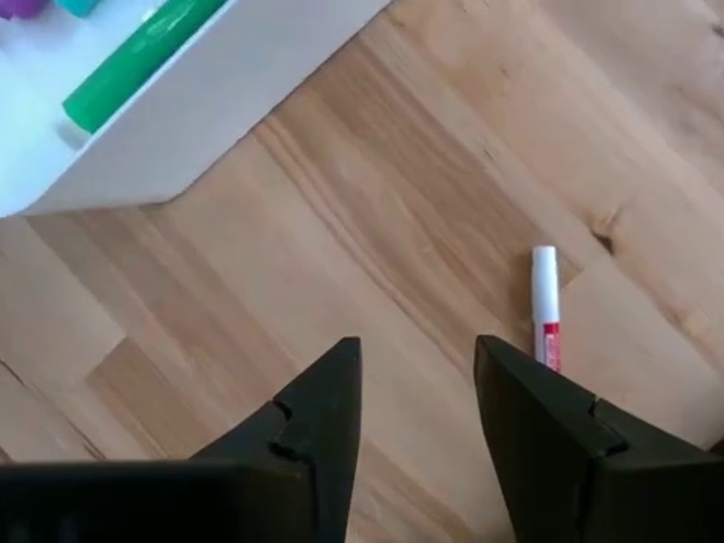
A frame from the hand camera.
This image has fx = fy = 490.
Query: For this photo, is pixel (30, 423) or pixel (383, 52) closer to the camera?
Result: Pixel (383, 52).
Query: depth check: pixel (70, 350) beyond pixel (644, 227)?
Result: Yep.
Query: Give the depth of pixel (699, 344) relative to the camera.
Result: 0.188 metres.
